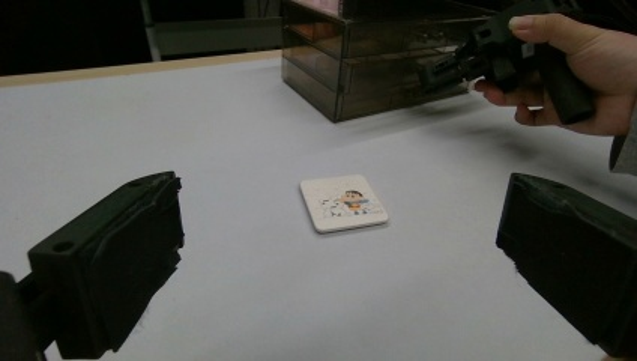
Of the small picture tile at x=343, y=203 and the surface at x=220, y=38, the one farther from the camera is the surface at x=220, y=38.
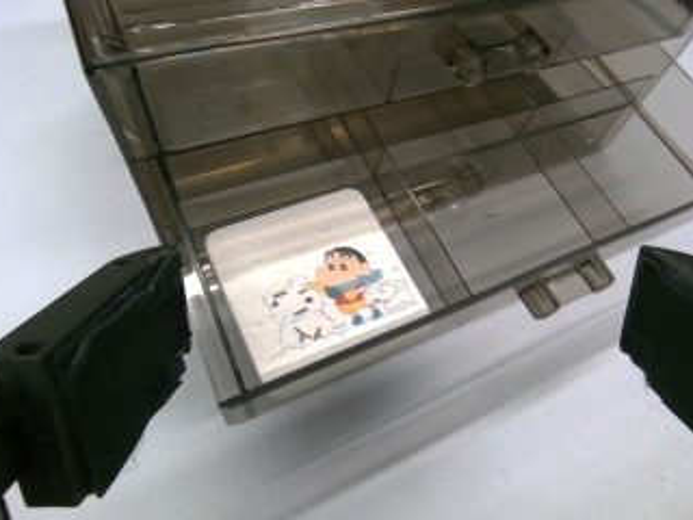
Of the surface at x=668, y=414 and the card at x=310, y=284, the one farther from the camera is the surface at x=668, y=414.
